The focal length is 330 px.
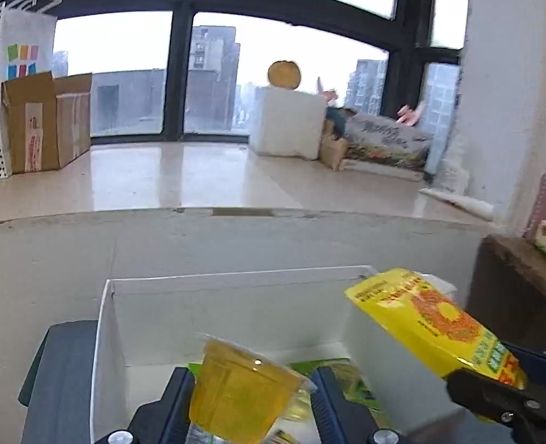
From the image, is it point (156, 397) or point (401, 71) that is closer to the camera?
point (156, 397)

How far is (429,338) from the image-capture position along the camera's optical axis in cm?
14.2

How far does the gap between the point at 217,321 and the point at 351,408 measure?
0.266m

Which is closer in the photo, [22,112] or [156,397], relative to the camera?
[156,397]

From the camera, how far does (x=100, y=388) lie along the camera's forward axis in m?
0.181

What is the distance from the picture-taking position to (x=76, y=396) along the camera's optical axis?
26.9 centimetres

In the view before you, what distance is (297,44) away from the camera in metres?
0.937

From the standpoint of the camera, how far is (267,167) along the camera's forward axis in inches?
28.42

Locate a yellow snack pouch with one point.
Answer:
(426, 327)

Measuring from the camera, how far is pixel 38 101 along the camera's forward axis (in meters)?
0.513

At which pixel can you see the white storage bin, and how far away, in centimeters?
(238, 310), 33.6 centimeters

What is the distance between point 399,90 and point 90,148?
982 mm

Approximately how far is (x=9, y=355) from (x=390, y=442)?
629 millimetres

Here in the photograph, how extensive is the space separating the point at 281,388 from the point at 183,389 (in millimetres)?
32

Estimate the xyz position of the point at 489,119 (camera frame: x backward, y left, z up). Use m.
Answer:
(-0.702, -0.560, 0.299)

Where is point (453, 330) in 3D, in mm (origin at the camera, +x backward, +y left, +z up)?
(-150, -97, -52)

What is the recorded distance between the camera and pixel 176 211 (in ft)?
1.437

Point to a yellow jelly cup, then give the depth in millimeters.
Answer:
(241, 391), 101 millimeters

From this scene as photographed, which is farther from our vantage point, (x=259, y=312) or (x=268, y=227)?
(x=268, y=227)

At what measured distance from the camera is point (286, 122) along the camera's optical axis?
81.5 cm
